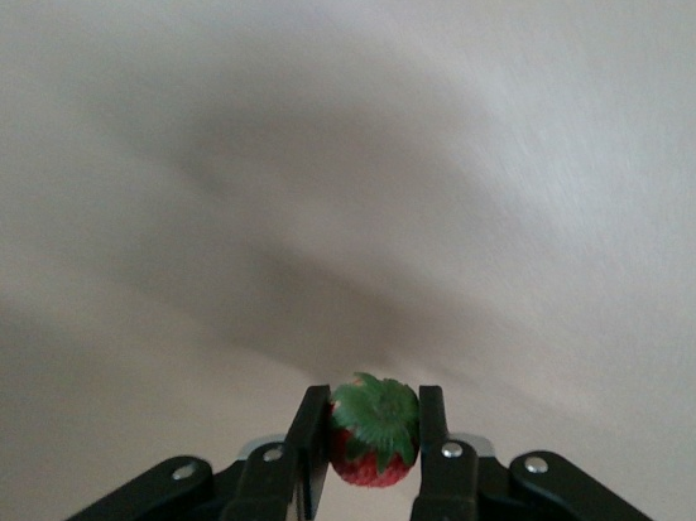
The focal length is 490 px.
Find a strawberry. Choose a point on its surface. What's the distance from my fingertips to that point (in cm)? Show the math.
Where the fingertips would meet: at (375, 414), depth ≈ 16.4 cm
Strawberry: at (374, 432), depth ≈ 13.8 cm
Ahead = object depth − fingertip depth = 13.8 − 16.4 = -2.6 cm
Right of the fingertips ≈ 0.2 cm
Down from the fingertips ≈ -0.5 cm
Distance = √(ahead² + right² + down²) = √((-2.6)² + 0.2² + (-0.5)²) = 2.7 cm
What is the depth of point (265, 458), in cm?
11.6
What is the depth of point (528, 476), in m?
0.106
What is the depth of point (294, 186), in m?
0.181
